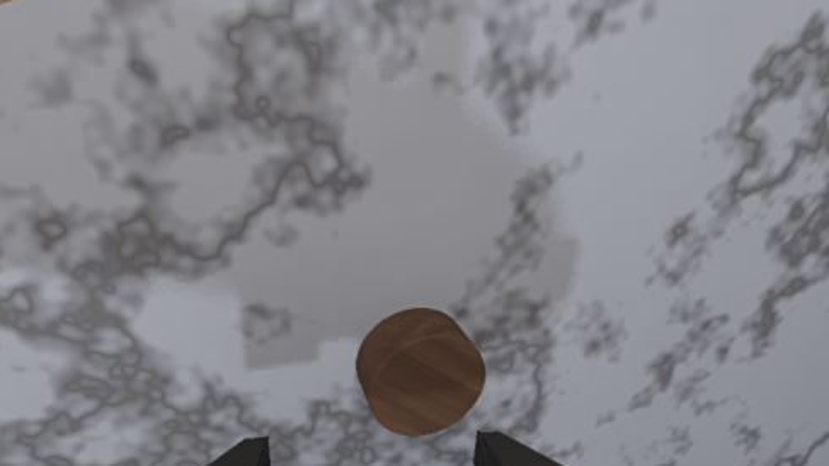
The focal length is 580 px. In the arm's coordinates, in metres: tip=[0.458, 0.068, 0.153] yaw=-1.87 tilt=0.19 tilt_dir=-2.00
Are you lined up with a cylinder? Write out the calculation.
Cylinder: pixel (419, 371)
Spot straight below the gripper: (325, 324)
Error right in the picture ≈ 0.028 m
Error up in the picture ≈ -0.010 m
Picture right, in the arm's axes = (cos(yaw), sin(yaw)) = (cos(-1.87), sin(-1.87)) = (-0.295, -0.956)
Picture up, in the arm's axes = (-sin(yaw), cos(yaw)) = (0.956, -0.295)
Move = error right × picture right + error up × picture up = 0.028 × (-0.295, -0.956) + (-0.010) × (0.956, -0.295) = (-0.018, -0.024) m
Goal = tip + move = (0.458, 0.068) + (-0.018, -0.024) = (0.440, 0.044) m
Distance to move = √((-0.018)² + (-0.024)²) = 0.030 m
Lined up (within 0.02 m)? 0.030 ≥ 0.02, so no
